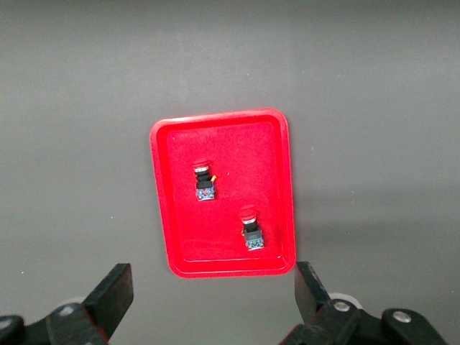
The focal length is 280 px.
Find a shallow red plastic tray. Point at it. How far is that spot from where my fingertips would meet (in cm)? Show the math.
Where the fingertips would meet: pixel (214, 280), depth: about 16.4 cm
Shallow red plastic tray: pixel (243, 145), depth: about 55.0 cm
Forward = object depth - fingertip depth = 55.0 - 16.4 = 38.6 cm
Right of the fingertips: about 3.2 cm
Down from the fingertips: about -12.1 cm
Total distance = sqrt(forward^2 + right^2 + down^2) = sqrt(38.6^2 + 3.2^2 + (-12.1)^2) = 40.6 cm
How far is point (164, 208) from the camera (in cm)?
56.6
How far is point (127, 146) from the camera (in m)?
0.57
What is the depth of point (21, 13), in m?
0.55
